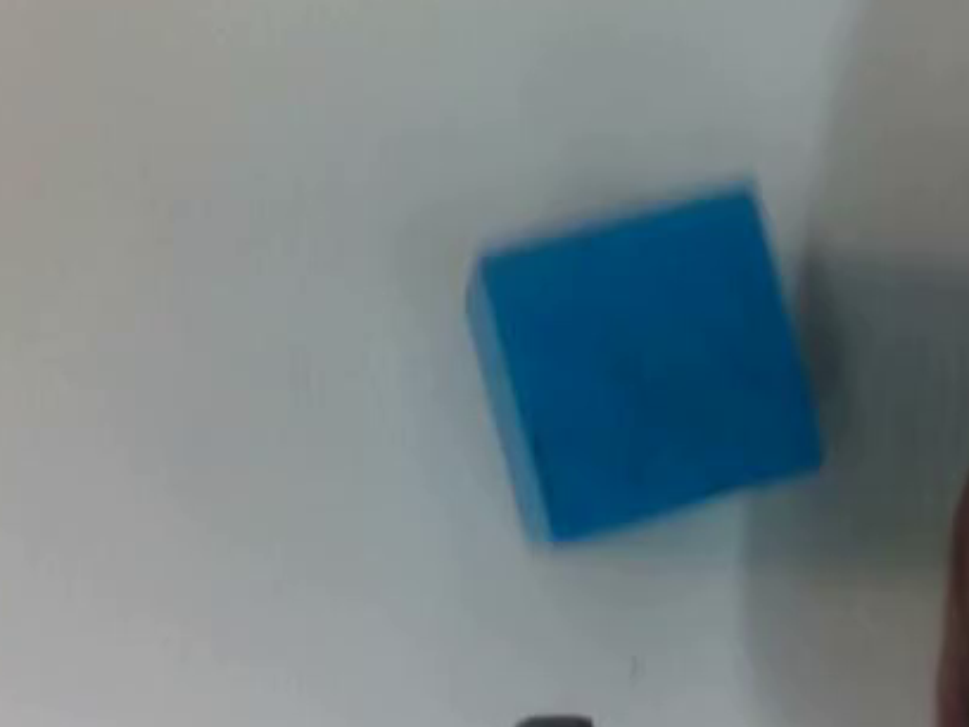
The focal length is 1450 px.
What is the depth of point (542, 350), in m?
0.241
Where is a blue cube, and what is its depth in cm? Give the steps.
Pixel: (642, 362)
Endpoints: (603, 219), (681, 508)
Apparent size = sqrt((681 - 603)**2 + (508 - 219)**2) = 299 px
True size ~ 5.0 cm
Distance from the camera = focal length * true size / apparent size = 1450 * 5.0 / 299 = 24.2 cm
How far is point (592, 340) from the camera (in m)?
0.243
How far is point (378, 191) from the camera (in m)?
0.287
